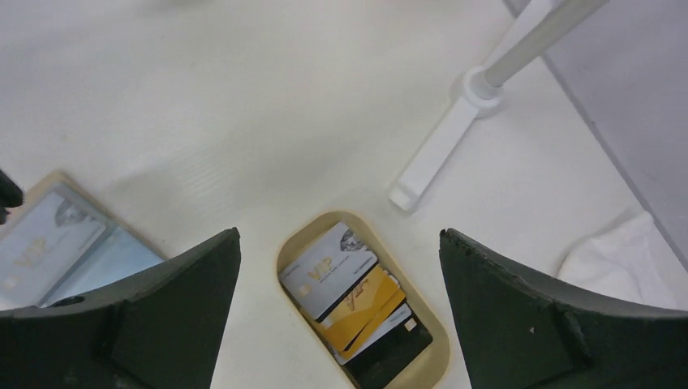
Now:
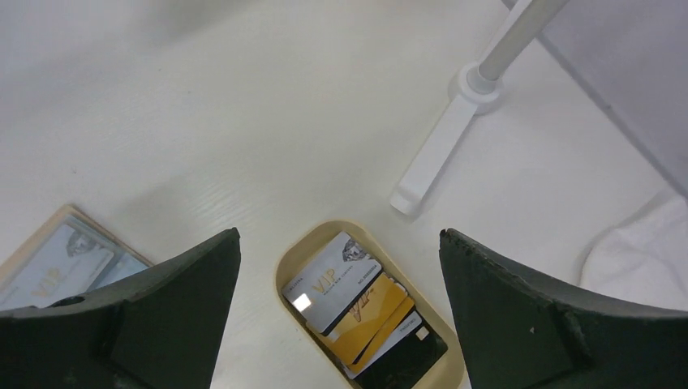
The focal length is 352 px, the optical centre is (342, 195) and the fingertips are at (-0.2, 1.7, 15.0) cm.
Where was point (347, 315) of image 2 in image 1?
[342, 303]
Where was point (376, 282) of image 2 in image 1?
[371, 273]
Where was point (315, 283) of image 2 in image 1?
[311, 270]
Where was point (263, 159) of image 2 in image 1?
[266, 142]
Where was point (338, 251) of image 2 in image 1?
[336, 241]
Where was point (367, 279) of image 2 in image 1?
[363, 270]
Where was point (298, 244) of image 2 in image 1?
[299, 232]
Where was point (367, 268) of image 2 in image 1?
[363, 259]
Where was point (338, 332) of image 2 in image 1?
[332, 319]
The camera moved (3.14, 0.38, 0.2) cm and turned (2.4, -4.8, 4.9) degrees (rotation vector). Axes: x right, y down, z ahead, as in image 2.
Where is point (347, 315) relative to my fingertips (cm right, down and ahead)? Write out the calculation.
Match in image 1: (342, 303)
Lens distortion: small
With the camera's turn undone = (342, 303) rotated by (-2.4, 4.8, -4.9) degrees = (382, 318)
Parallax in x = 382 - 347 = 35 px
Pixels from centre = 382 - 342 = 40 px
Depth = (focal length × move right - pixels from centre × move ahead) / parallax = (352 × 3.14 - 40 × 0.2) / 35 = (1105.28 - 8) / 35 = 1097.28 / 35 = 31.4 cm
Right of the camera = (x - centre x) × depth / focal length = (347 - 342) × 31.4 / 352 = 0.4 cm
Down from the camera = (y - centre y) × depth / focal length = (315 - 195) × 31.4 / 352 = 10.7 cm
From the fingertips = (right, down, depth) - fingertips = (0.4, 10.7, 31.4) - (-0.2, 1.7, 15.0) = (0.6, 9.0, 16.4) cm
Between the fingers? no
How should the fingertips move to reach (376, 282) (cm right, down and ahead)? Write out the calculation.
Match in image 1: (371, 273)
Lens distortion: small
With the camera's turn undone = (371, 273) rotated by (-2.4, 4.8, -4.9) degrees = (409, 285)
Parallax in x = 409 - 376 = 33 px
Pixels from centre = 409 - 342 = 67 px
Depth = (focal length × move right - pixels from centre × move ahead) / parallax = (352 × 3.14 - 67 × 0.2) / 33 = (1105.28 - 13.4) / 33 = 1091.88 / 33 = 33.1 cm
Right of the camera = (x - centre x) × depth / focal length = (376 - 342) × 33.1 / 352 = 3.2 cm
Down from the camera = (y - centre y) × depth / focal length = (282 - 195) × 33.1 / 352 = 8.2 cm
From the fingertips = (right, down, depth) - fingertips = (3.2, 8.2, 33.1) - (-0.2, 1.7, 15.0) = (3.4, 6.5, 18.1) cm
Between the fingers? no
